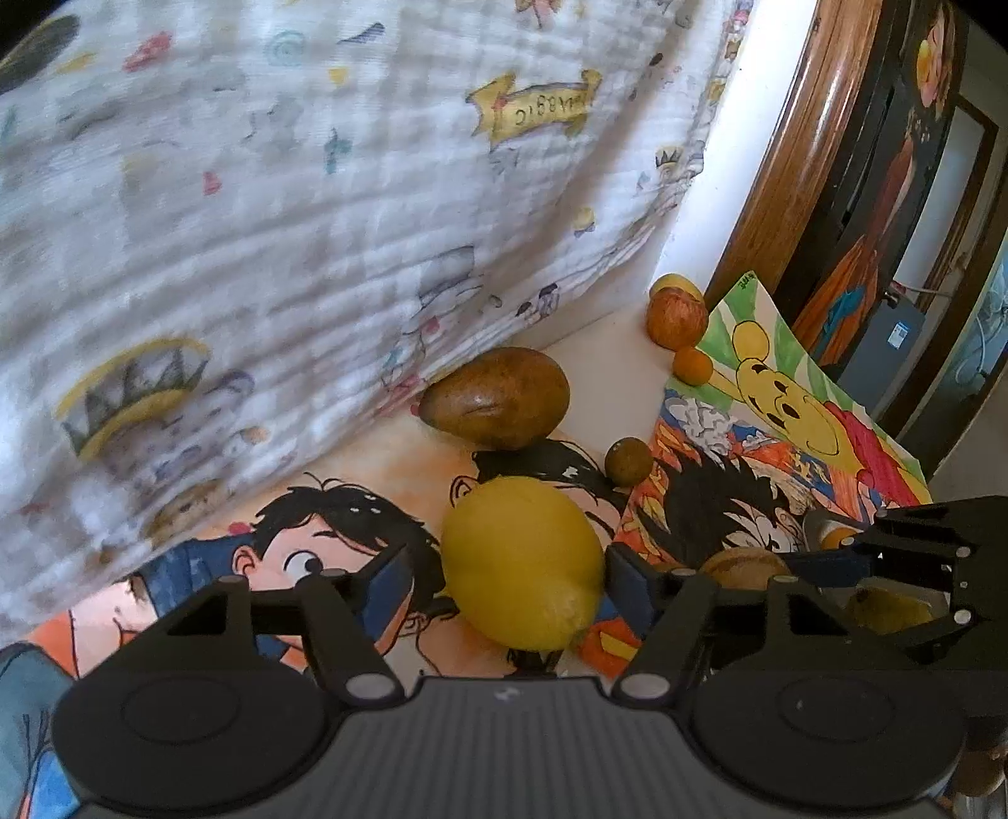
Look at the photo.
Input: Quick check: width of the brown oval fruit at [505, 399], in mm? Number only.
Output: 64
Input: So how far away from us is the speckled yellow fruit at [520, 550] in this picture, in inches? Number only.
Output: 5.1
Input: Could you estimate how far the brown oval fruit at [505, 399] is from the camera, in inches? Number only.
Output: 8.3
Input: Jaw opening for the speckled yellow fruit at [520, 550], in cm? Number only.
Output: 4.9
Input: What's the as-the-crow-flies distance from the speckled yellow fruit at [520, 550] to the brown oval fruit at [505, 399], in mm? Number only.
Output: 96
